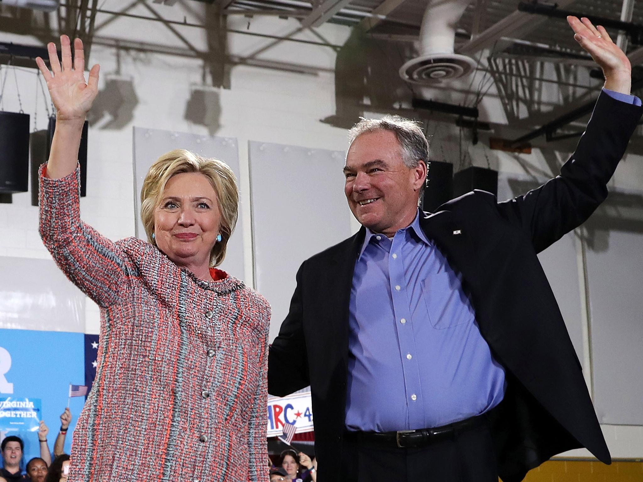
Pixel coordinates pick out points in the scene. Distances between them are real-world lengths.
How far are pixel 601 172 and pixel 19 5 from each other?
5317mm

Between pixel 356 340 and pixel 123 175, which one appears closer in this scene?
pixel 356 340

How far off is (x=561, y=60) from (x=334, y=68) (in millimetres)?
2317

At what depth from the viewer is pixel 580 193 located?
2.38m

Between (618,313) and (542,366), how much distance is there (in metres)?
7.60

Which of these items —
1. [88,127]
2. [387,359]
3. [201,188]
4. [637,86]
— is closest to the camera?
[201,188]

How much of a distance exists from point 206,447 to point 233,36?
702 cm

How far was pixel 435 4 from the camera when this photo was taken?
7508 mm

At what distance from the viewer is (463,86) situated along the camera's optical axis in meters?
9.30

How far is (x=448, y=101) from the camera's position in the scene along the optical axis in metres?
9.23

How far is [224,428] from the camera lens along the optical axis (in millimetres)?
1846

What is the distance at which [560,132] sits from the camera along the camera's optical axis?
9836mm

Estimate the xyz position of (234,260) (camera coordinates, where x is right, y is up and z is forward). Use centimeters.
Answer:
(-81, -18, 758)

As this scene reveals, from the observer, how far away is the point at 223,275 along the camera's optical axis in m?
2.08

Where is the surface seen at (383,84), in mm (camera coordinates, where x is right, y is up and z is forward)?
(674, 1697, 8922)

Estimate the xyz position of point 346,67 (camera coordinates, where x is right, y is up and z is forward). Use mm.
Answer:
(270, 1850, 8773)

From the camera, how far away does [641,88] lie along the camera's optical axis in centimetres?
936

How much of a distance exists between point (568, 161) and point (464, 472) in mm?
945

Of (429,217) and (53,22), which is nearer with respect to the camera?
(429,217)

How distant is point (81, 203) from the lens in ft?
23.7

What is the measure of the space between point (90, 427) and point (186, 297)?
349 millimetres

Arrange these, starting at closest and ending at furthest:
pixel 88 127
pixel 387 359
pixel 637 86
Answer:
pixel 387 359 → pixel 88 127 → pixel 637 86

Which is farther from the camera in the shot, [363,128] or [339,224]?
[339,224]
